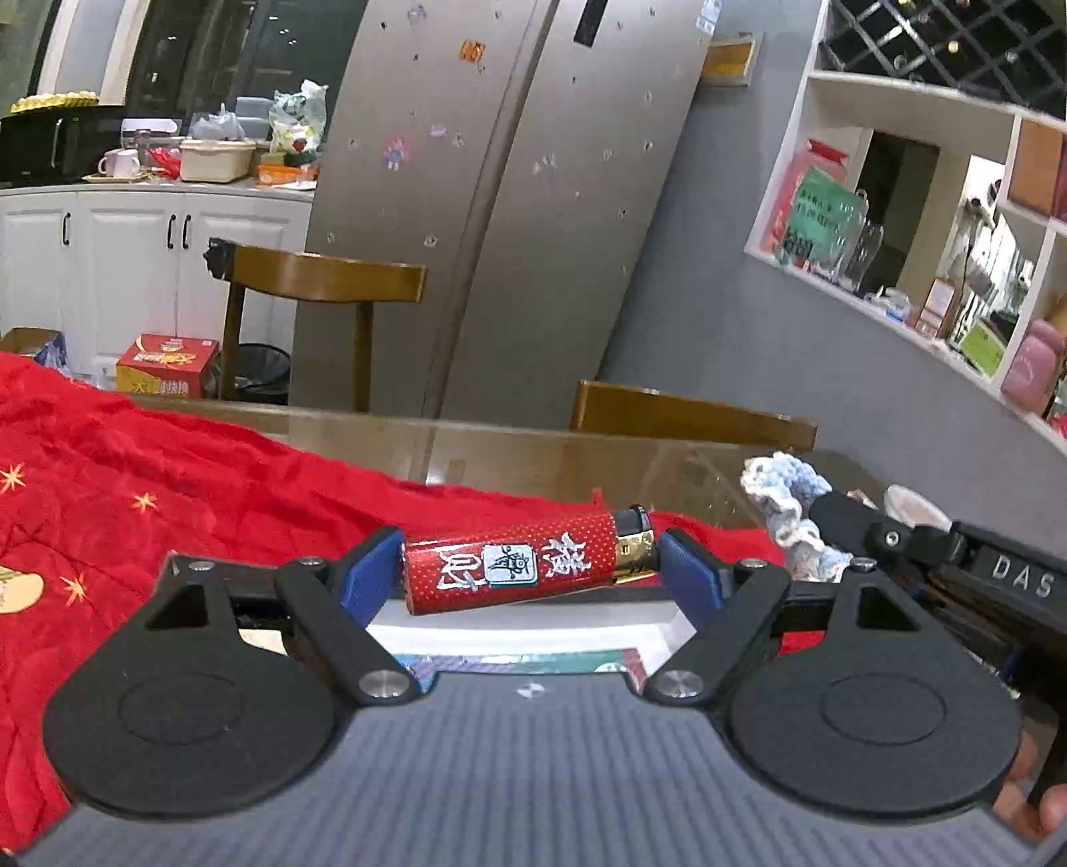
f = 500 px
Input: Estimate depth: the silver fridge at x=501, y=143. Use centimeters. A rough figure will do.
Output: 113 cm
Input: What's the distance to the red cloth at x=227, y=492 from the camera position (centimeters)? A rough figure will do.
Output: 30 cm
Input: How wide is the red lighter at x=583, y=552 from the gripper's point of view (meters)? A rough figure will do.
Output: 0.02 m
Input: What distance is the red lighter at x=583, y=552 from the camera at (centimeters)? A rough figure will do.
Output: 14 cm
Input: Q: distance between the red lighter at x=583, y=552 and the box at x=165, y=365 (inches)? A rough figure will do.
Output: 65 in
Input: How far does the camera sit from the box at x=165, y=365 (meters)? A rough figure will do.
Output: 1.25 m
